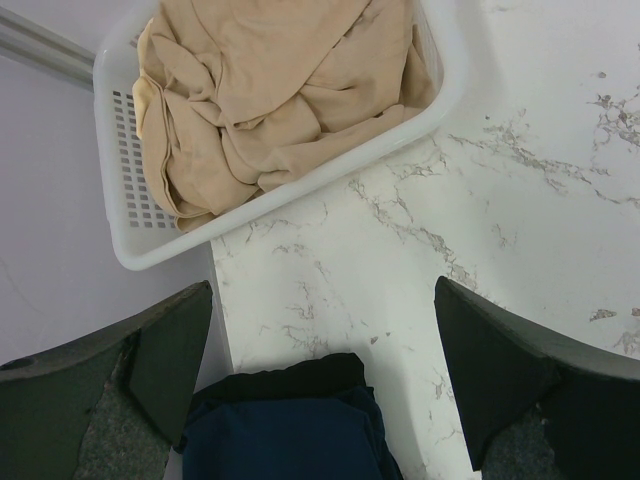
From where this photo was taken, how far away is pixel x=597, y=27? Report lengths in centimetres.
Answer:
~28.4 centimetres
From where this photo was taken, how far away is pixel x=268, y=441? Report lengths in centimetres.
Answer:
~32.6 centimetres
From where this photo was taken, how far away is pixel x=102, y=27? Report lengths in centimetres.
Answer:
~41.1 centimetres
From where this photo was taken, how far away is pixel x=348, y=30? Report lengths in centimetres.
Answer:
~32.3 centimetres
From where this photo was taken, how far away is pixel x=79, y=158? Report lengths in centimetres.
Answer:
~41.0 centimetres
